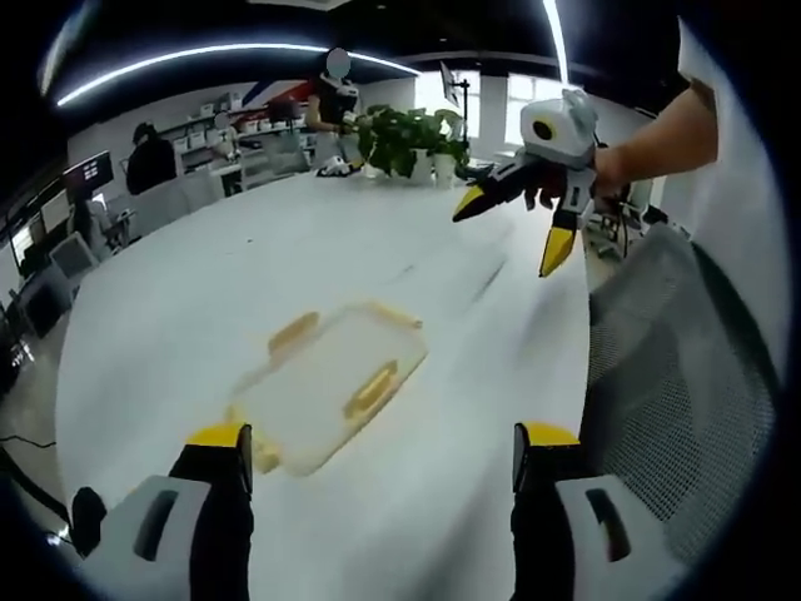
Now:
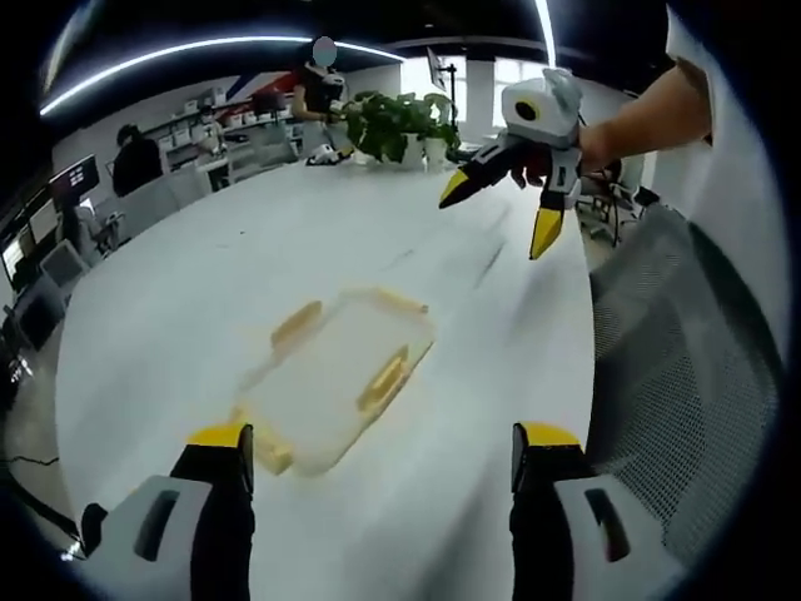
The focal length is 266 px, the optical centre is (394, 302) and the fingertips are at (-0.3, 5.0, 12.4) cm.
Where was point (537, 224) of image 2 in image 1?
[548, 243]
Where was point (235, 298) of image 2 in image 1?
[238, 304]
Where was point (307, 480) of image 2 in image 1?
[295, 479]
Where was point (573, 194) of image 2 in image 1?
[586, 214]
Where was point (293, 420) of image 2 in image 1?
[284, 423]
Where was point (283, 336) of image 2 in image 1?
[281, 343]
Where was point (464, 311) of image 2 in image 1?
[459, 327]
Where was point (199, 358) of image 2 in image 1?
[200, 359]
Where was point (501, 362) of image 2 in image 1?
[492, 378]
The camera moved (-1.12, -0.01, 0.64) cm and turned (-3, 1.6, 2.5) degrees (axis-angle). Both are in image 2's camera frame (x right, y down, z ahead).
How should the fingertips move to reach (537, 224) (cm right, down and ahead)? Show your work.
In image 1: (548, 243)
Lens distortion: too large to triangulate
Depth by eye ≈ 20.5 cm
Right of the camera ≈ 12.8 cm
Down from the camera ≈ -7.0 cm
Offset = (right, down, depth) - fingertips = (12.8, -7.0, 20.5) - (-0.3, 5.0, 12.4) = (13.1, -12.0, 8.1) cm
If I closed now, would that point be between the fingertips? no
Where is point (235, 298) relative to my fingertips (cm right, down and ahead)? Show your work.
In image 1: (238, 304)
Lens distortion: too large to triangulate
Depth by eye ≈ 29.5 cm
Right of the camera ≈ -20.1 cm
Down from the camera ≈ -0.5 cm
Offset = (right, down, depth) - fingertips = (-20.1, -0.5, 29.5) - (-0.3, 5.0, 12.4) = (-19.8, -5.5, 17.1) cm
If I closed now, would that point be between the fingertips? no
